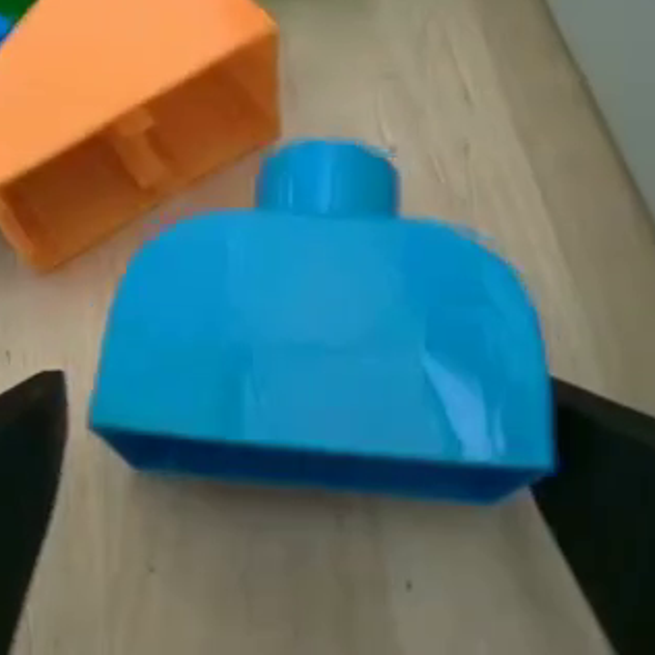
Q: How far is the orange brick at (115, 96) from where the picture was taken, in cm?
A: approximately 11.9 cm
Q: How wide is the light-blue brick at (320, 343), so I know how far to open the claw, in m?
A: approximately 0.057 m
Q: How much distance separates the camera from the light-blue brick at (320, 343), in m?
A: approximately 0.086 m
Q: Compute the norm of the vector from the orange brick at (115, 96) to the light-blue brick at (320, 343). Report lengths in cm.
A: approximately 6.1 cm
